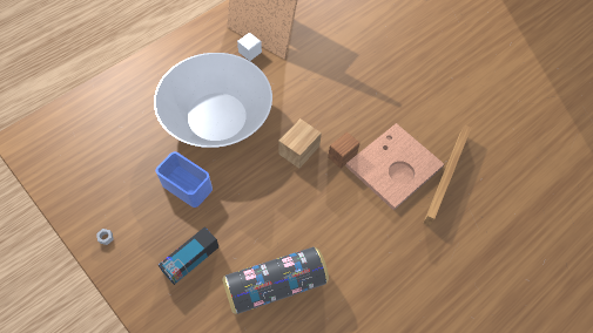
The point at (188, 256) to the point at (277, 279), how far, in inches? 5.0 in
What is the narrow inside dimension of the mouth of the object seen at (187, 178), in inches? 1.5 in
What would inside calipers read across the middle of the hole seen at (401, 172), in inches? 1.6 in
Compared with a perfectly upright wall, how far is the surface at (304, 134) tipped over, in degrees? 90 deg
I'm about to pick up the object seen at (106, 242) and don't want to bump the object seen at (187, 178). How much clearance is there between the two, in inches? 3.9 in
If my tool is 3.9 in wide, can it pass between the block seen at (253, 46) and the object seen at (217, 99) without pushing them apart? no
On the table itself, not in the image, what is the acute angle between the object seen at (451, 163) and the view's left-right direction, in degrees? 64 deg
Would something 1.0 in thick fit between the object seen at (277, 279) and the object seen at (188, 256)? yes
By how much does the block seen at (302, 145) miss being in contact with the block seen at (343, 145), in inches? 0.9 in
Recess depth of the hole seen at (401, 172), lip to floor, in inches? 0.3 in
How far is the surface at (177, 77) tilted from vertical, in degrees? 38 deg
